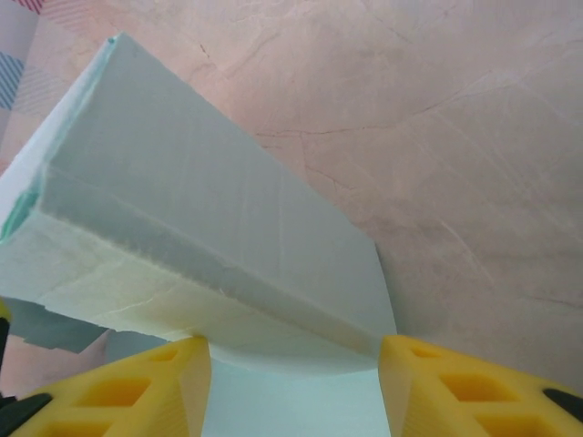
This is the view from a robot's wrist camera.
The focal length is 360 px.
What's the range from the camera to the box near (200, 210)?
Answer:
around 0.068 meters
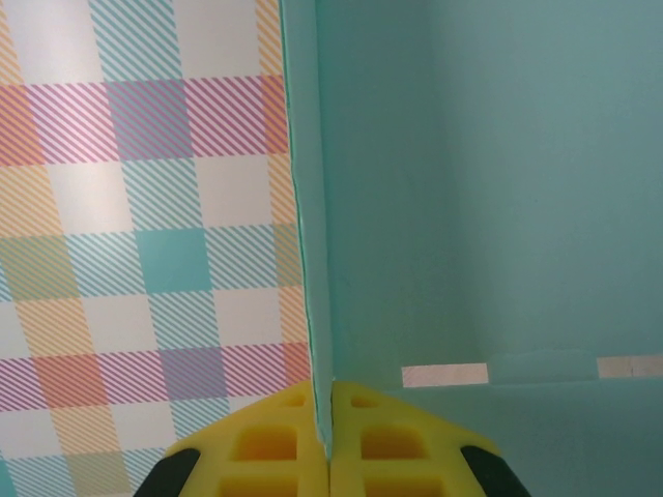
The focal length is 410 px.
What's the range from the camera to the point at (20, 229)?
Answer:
around 0.501 meters
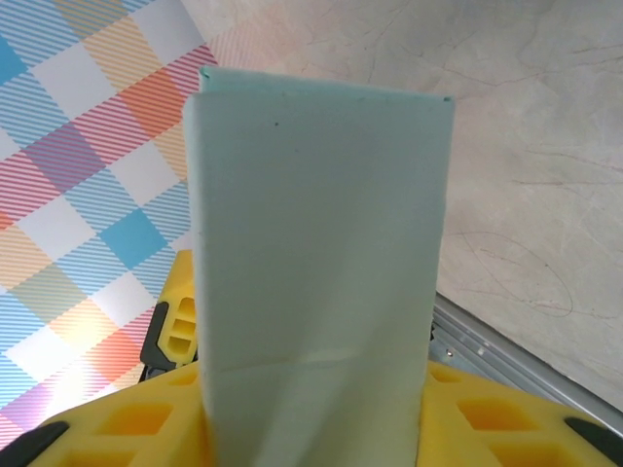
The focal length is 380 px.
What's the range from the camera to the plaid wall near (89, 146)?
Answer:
around 0.630 meters
